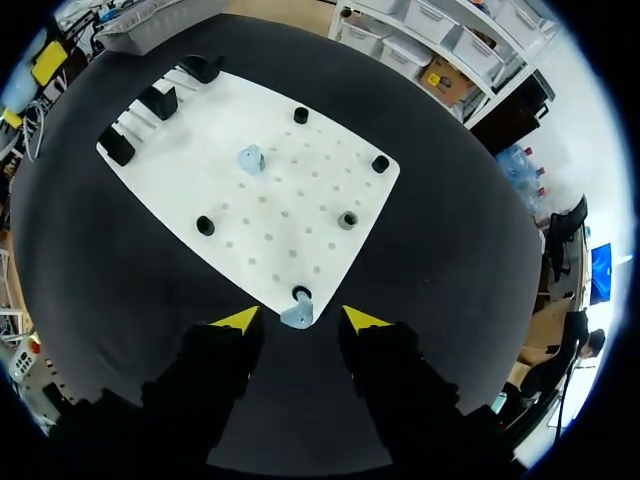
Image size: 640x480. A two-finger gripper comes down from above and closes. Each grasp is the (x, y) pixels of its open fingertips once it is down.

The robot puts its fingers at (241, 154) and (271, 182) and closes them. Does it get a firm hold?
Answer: Yes

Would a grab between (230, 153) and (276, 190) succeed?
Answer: Yes

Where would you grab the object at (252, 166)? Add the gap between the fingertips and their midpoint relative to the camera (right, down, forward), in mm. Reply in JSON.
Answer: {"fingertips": [[231, 147], [281, 193]], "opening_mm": 56, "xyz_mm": [-38, -47, 145]}

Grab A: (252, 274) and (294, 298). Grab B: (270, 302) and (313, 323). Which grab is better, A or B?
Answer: B

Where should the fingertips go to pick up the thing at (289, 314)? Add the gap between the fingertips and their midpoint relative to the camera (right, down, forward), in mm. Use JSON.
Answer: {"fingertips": [[273, 287], [323, 318]], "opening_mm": 38, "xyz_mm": [-6, 45, 131]}

